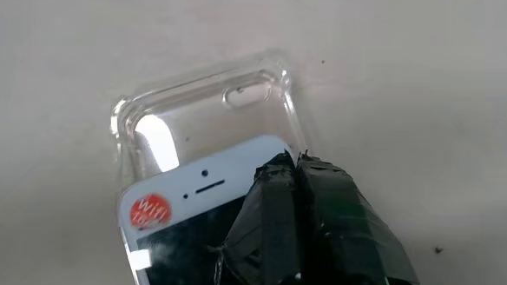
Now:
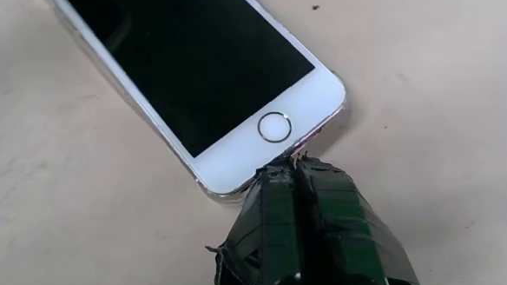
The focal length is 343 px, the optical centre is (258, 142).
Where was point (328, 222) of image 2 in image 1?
on the gripper
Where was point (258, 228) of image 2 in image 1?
on the gripper
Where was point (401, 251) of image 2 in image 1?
on the gripper
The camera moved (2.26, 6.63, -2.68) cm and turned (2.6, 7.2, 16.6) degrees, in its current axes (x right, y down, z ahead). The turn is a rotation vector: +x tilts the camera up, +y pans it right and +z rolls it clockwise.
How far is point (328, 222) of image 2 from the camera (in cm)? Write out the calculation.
In image 1: it moves with the camera, so can't triangulate
Depth by eye ≈ 6.3 cm
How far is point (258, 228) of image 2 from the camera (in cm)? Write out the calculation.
In image 1: it moves with the camera, so can't triangulate
Depth by eye ≈ 6.2 cm
